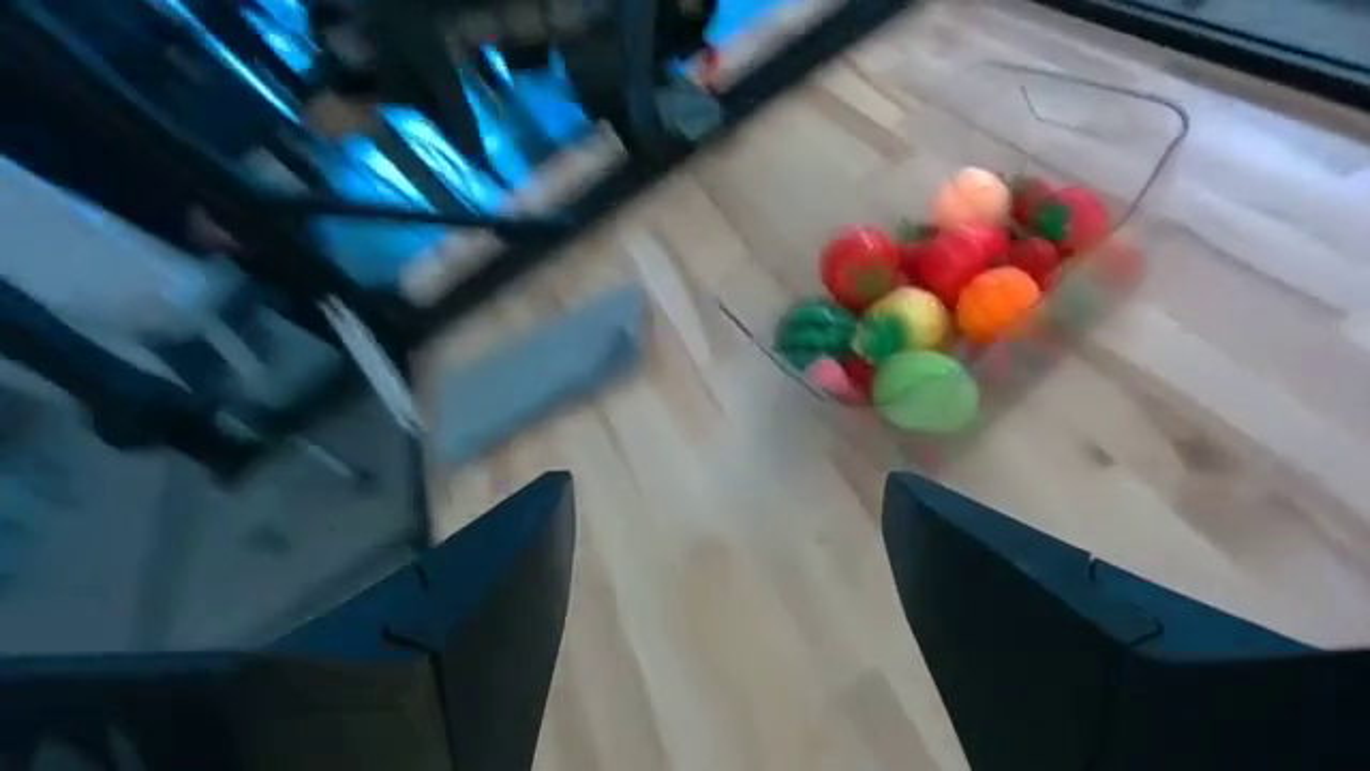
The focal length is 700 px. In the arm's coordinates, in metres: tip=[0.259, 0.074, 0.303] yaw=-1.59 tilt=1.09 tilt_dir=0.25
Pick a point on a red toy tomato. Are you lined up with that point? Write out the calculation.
Red toy tomato: pixel (859, 266)
Where the gripper would land if lowered vertically: below the image
Gap right in the image: about -0.009 m
Gap up in the image: about 0.306 m
Image right, in the arm's axes = (cos(yaw), sin(yaw)) = (cos(-1.59), sin(-1.59)) = (-0.019, -1.000)
Image up, in the arm's axes = (-sin(yaw), cos(yaw)) = (1.000, -0.019)
Move = gap right * image right + gap up * image up = -0.009 * (-0.019, -1.000) + 0.306 * (1.000, -0.019) = (0.306, 0.003) m
Target = tip + move = (0.259, 0.074) + (0.306, 0.003) = (0.565, 0.077) m
Length of the move = sqrt(0.306^2 + 0.003^2) = 0.306 m
Lined up (within 0.02 m)? 0.306 >= 0.02, so no
